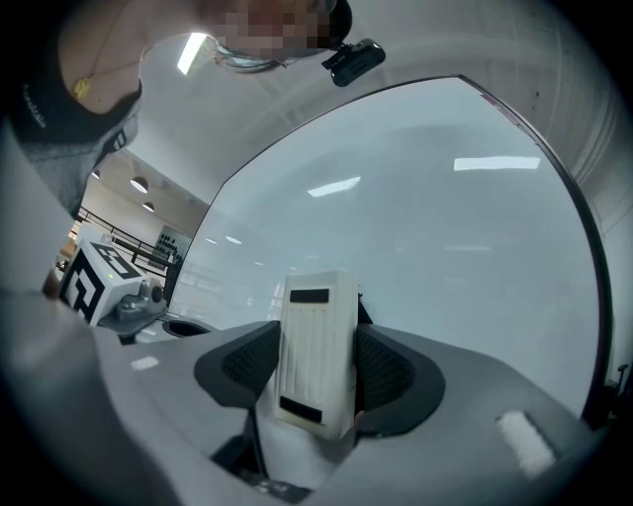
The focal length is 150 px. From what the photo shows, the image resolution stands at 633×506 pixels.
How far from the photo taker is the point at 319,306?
0.304ft

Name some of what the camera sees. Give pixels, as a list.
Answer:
- whiteboard (424, 237)
- eraser (317, 355)

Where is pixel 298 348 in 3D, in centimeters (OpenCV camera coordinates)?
(-1.3, 6.4, 8.6)

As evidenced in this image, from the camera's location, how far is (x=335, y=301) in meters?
0.089

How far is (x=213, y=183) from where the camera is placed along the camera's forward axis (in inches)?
97.73

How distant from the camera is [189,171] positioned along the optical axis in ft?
6.767

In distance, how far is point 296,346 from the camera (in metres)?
0.087

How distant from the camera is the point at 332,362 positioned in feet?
0.246

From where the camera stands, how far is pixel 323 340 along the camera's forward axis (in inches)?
3.23

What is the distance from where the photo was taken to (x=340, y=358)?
7.6cm

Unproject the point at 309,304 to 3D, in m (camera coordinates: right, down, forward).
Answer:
(-0.006, 0.037, 0.096)
